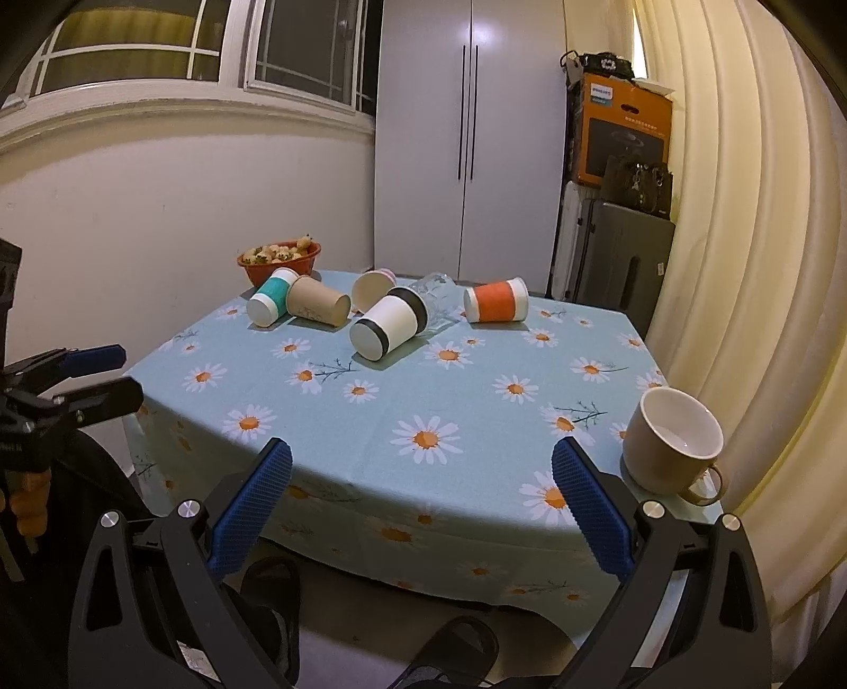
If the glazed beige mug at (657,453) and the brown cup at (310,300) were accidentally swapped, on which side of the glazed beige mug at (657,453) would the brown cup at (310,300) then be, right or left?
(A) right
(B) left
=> A
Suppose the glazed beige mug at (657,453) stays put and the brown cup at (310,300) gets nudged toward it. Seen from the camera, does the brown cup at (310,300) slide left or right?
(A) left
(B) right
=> B
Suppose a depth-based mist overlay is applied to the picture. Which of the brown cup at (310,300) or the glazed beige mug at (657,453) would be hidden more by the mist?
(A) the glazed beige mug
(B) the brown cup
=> B
